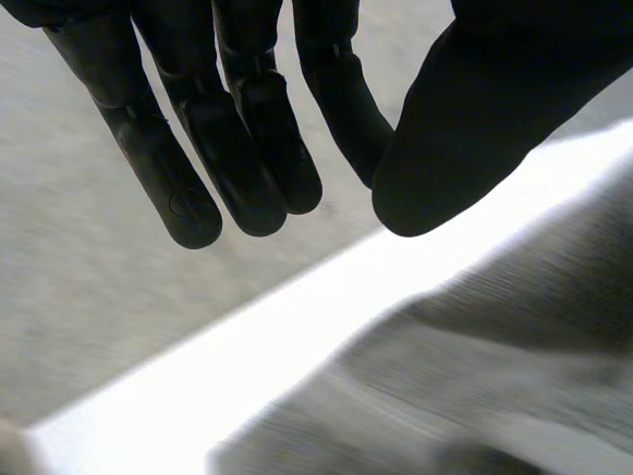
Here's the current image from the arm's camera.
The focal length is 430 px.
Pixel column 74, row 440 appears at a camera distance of 15.8 inches.
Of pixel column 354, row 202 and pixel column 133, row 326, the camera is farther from pixel column 354, row 202.
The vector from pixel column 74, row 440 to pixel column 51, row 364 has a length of 5.7 inches.
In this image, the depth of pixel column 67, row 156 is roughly 20.3 inches.
